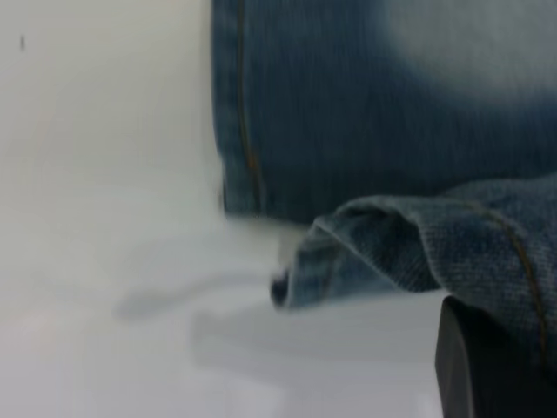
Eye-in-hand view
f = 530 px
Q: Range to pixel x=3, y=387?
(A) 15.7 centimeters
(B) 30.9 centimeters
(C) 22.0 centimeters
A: C
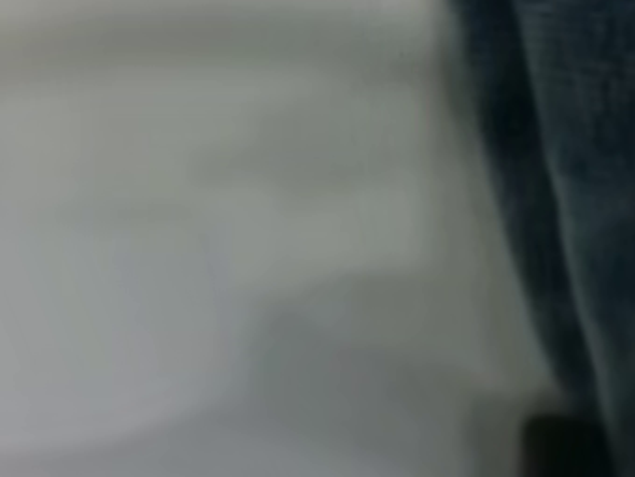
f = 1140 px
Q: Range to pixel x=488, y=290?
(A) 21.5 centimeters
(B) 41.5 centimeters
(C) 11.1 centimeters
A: C
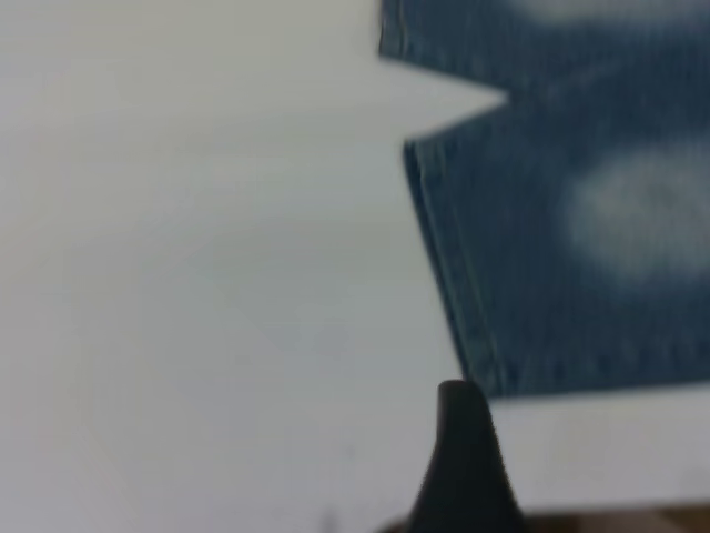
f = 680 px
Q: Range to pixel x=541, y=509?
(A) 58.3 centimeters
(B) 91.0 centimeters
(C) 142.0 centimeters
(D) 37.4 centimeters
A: D
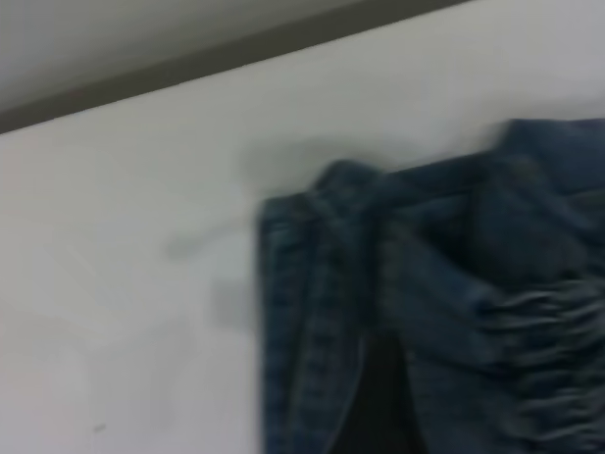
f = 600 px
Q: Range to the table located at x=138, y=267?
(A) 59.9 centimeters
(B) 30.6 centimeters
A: B
